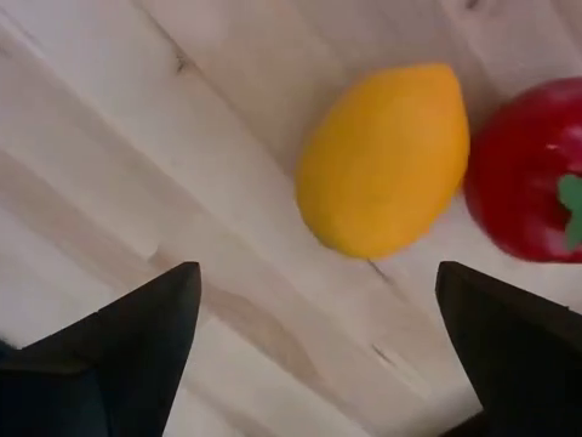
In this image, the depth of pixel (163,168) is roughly 7.3 inches.
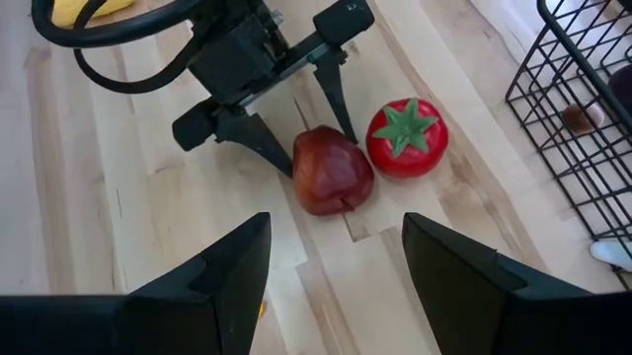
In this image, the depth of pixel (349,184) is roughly 10.2 inches.
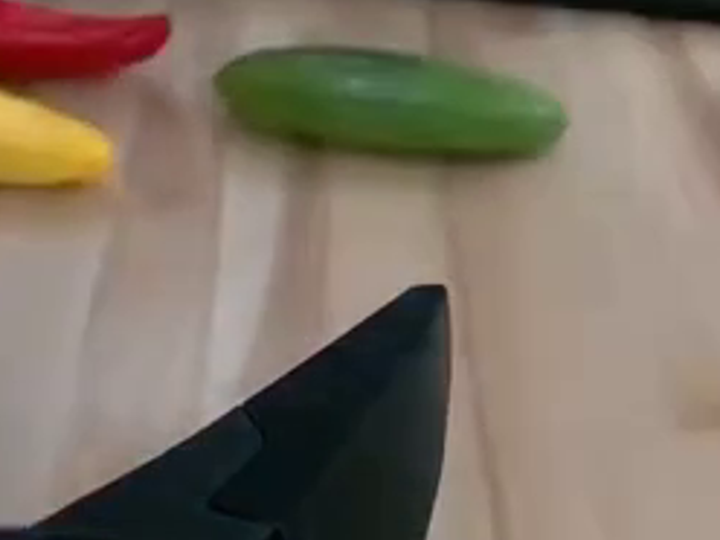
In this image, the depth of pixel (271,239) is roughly 16.4 inches.
